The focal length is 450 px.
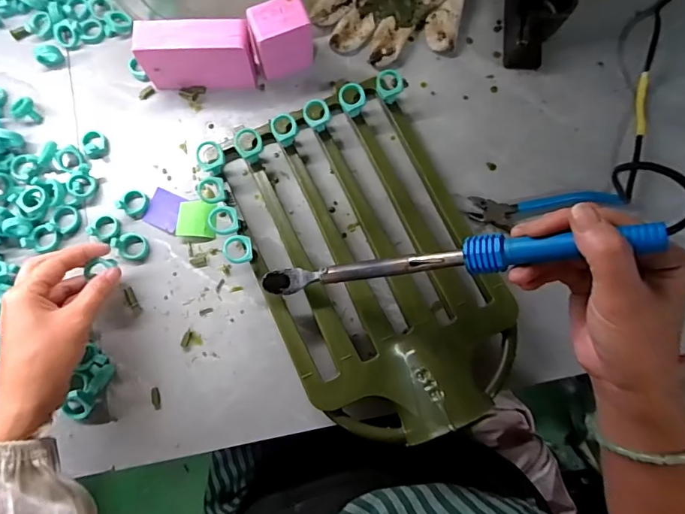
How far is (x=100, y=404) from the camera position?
40.8cm

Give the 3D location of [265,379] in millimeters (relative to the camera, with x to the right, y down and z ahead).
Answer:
(-74, 116, 419)

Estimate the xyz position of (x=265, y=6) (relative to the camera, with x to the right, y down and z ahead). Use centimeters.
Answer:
(-7.3, -23.6, 41.8)

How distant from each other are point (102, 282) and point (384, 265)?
0.790 ft

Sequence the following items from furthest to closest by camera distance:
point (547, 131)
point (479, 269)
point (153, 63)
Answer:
point (547, 131), point (153, 63), point (479, 269)

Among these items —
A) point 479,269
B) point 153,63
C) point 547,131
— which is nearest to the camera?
point 479,269

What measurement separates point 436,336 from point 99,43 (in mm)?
472

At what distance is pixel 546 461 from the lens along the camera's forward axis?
0.546m

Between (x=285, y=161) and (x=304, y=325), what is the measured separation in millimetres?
169

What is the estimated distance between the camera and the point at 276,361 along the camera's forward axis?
1.382 feet

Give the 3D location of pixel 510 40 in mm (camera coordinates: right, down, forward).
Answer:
(173, -225, 480)

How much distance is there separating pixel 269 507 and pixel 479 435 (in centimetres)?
26.0

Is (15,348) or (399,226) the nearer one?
(15,348)

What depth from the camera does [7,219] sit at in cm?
42.2

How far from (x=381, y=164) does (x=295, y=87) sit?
5.14 inches

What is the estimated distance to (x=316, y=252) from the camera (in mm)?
448

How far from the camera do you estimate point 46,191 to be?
0.431 meters

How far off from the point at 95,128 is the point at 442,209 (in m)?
0.371

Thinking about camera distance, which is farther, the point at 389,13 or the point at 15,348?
the point at 389,13

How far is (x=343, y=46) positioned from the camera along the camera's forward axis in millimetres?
478

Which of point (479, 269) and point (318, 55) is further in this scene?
point (318, 55)

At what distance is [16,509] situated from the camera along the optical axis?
0.275 meters

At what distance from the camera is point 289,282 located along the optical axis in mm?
392
